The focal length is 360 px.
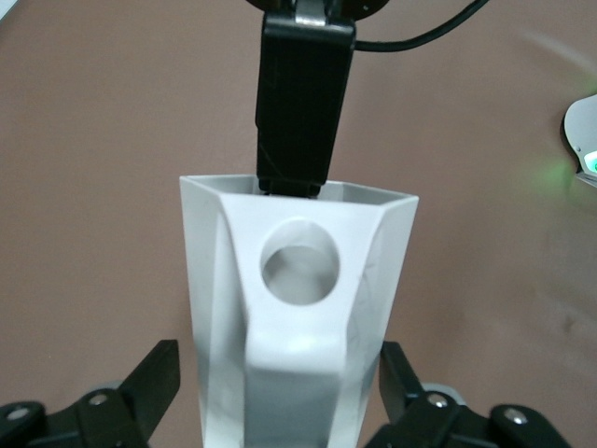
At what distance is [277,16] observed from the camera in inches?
5.41

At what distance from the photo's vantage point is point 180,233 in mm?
528

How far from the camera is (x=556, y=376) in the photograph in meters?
0.58

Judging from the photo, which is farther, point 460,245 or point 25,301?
point 460,245

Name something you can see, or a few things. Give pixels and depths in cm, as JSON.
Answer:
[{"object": "cup", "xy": [293, 318], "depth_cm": 10.7}]

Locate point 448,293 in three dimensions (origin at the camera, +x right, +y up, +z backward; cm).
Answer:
(23.5, -10.5, -57.7)

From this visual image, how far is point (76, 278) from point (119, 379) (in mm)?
149

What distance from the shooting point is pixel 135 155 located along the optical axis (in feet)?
1.78

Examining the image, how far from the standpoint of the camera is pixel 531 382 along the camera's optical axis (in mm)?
569

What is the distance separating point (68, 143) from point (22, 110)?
82mm

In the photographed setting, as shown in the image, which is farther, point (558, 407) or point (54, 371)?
point (558, 407)

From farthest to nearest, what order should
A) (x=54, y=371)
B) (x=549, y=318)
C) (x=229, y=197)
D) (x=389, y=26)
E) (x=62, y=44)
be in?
(x=389, y=26)
(x=549, y=318)
(x=62, y=44)
(x=54, y=371)
(x=229, y=197)

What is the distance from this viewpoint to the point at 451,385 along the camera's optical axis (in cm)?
54.7

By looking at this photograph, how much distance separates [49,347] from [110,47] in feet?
1.50

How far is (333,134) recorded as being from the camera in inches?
6.34

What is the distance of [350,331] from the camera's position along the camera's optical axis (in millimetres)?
118

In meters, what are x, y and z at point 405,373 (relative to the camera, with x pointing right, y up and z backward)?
(0.036, -0.050, -0.124)

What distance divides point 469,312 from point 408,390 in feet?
1.72
